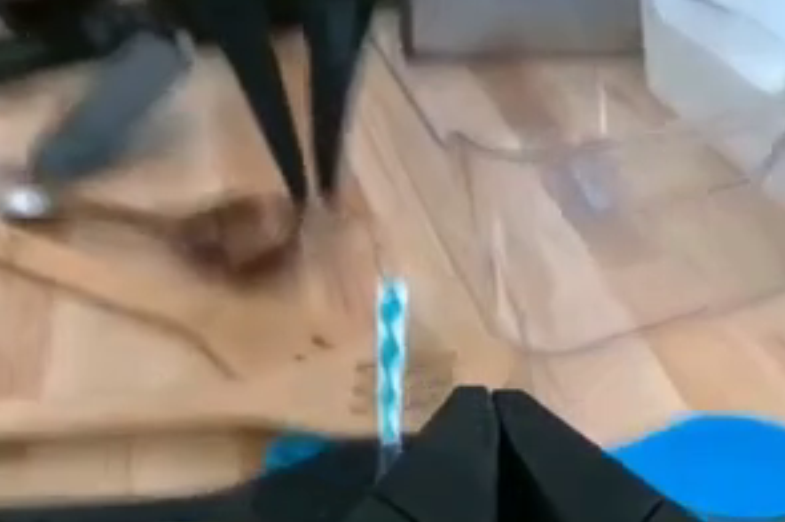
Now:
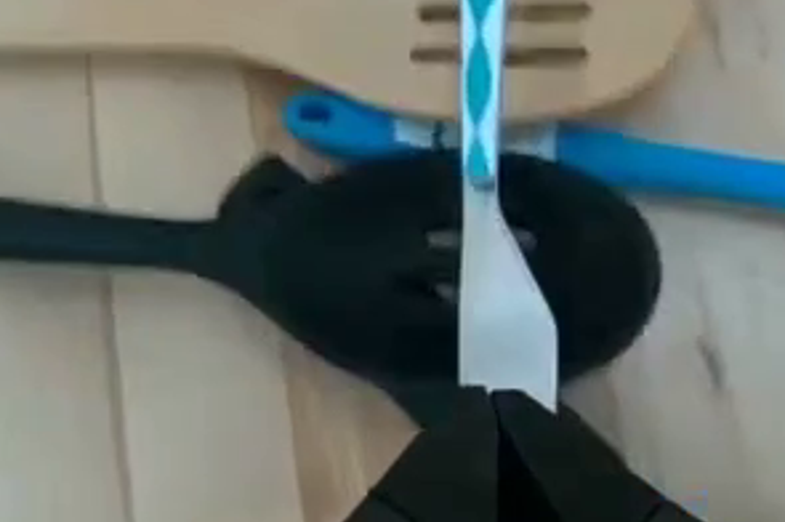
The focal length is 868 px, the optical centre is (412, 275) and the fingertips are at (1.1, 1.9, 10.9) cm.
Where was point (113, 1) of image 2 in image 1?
[157, 399]
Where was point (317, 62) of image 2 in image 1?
[286, 416]
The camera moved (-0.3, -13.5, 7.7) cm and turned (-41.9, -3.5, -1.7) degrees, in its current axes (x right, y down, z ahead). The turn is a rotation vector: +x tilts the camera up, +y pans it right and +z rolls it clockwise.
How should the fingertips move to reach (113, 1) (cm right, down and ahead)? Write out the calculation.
Same point in image 1: (157, 399)
Lens distortion: small
Without the rotation = (157, 399) rotated by (41.9, 3.5, 1.7) degrees = (180, -311)
Disparity in y = -311 - 1 = -312 px
Pixels from centre = -311 - 275 = -586 px
Depth = (focal length * move down - pixels from centre * move ahead) / disparity = (868 * (-13.5) - (-586) * 7.7) / (-312) = (-11718 - (-4512.2)) / (-312) = -7205.8 / (-312) = 23.1 cm
Right of the camera = (x - centre x) * depth / focal length = (113 - 412) * 23.1 / 868 = -8.0 cm
Down from the camera = (y - centre y) * depth / focal length = (1 - 275) * 23.1 / 868 = -7.3 cm
From the fingertips = (right, down, depth) - fingertips = (-8.0, -7.3, 23.1) - (1.1, 1.9, 10.9) = (-9.1, -9.2, 12.2) cm
Between the fingers? no
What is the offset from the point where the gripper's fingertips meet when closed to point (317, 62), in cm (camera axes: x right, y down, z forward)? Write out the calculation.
Same point in image 1: (286, 416)
Lens distortion: small
Without the rotation = (286, 416) rotated by (41.9, 3.5, 1.7) degrees = (331, -284)
Disparity in y = -284 - 62 = -346 px
Pixels from centre = -284 - 275 = -559 px
Depth = (focal length * move down - pixels from centre * move ahead) / disparity = (868 * (-13.5) - (-559) * 7.7) / (-346) = (-11718 - (-4304.3)) / (-346) = -7413.7 / (-346) = 21.4 cm
Right of the camera = (x - centre x) * depth / focal length = (317 - 412) * 21.4 / 868 = -2.3 cm
Down from the camera = (y - centre y) * depth / focal length = (62 - 275) * 21.4 / 868 = -5.3 cm
From the fingertips = (right, down, depth) - fingertips = (-2.3, -5.3, 21.4) - (1.1, 1.9, 10.9) = (-3.4, -7.2, 10.5) cm
Between the fingers? no
